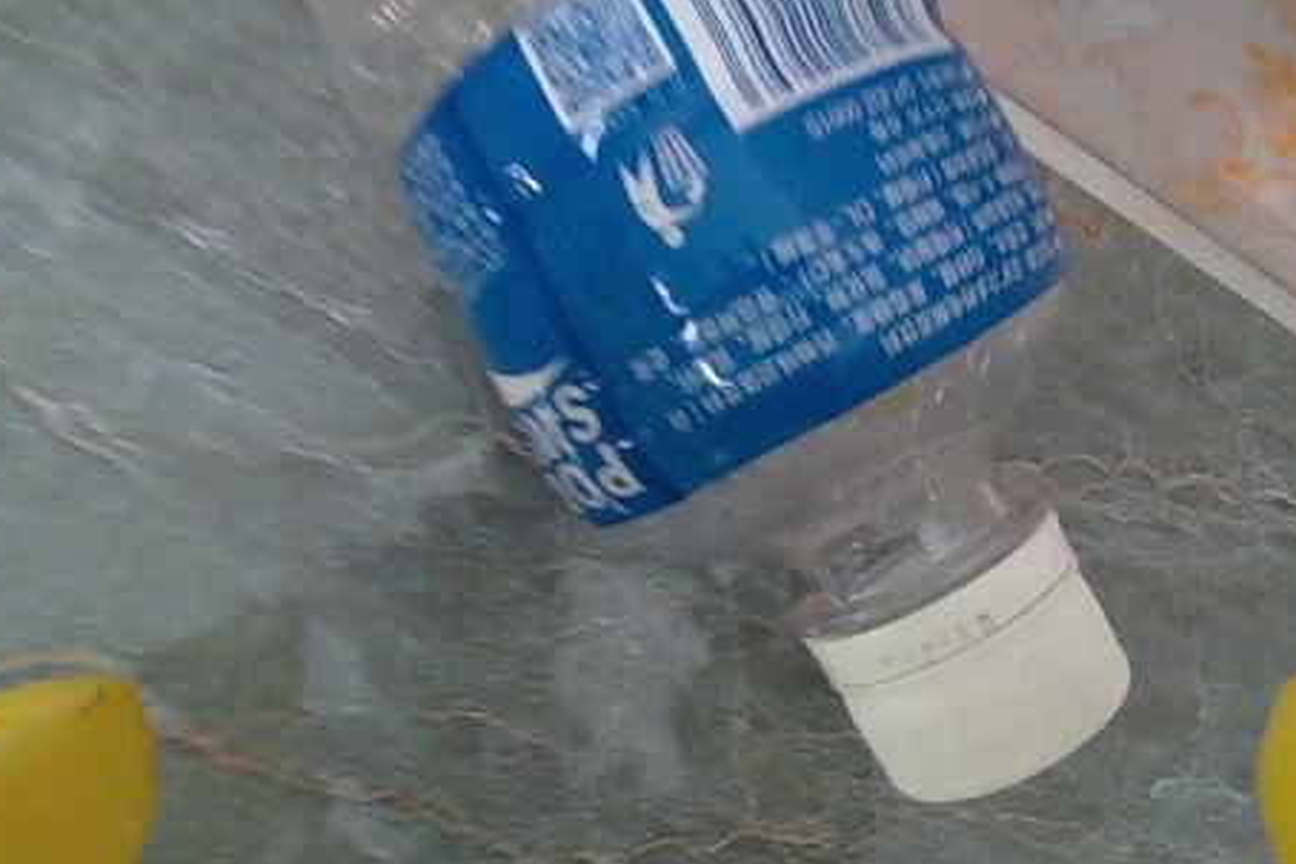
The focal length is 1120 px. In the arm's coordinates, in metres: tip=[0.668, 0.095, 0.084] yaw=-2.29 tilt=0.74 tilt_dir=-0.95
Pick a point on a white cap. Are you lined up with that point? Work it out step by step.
White cap: at (974, 690)
Spot straight below the gripper: (616, 683)
Gap right in the picture ≈ 0.029 m
Gap up in the picture ≈ 0.002 m
Picture right, in the arm's axes = (cos(yaw), sin(yaw)) = (cos(-2.29), sin(-2.29)) = (-0.659, -0.752)
Picture up, in the arm's axes = (-sin(yaw), cos(yaw)) = (0.752, -0.659)
Move = gap right · picture right + gap up · picture up = 0.029 · (-0.659, -0.752) + 0.002 · (0.752, -0.659) = (-0.018, -0.023) m
Goal = tip + move = (0.668, 0.095) + (-0.018, -0.023) = (0.650, 0.072) m
Length of the move = √((-0.018)² + (-0.023)²) = 0.029 m
Lined up (within 0.02 m)? 0.029 ≥ 0.02, so no
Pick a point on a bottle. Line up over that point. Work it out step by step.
Bottle: at (733, 216)
Spot straight below the gripper: (616, 683)
Gap right in the picture ≈ 0.001 m
Gap up in the picture ≈ 0.043 m
Picture right, in the arm's axes = (cos(yaw), sin(yaw)) = (cos(-2.29), sin(-2.29)) = (-0.659, -0.752)
Picture up, in the arm's axes = (-sin(yaw), cos(yaw)) = (0.752, -0.659)
Move = gap right · picture right + gap up · picture up = 0.001 · (-0.659, -0.752) + 0.043 · (0.752, -0.659) = (0.032, -0.029) m
Goal = tip + move = (0.668, 0.095) + (0.032, -0.029) = (0.700, 0.066) m
Length of the move = √(0.032² + (-0.029)²) = 0.043 m
Already lined up (within 0.02 m)? 0.043 ≥ 0.02, so no
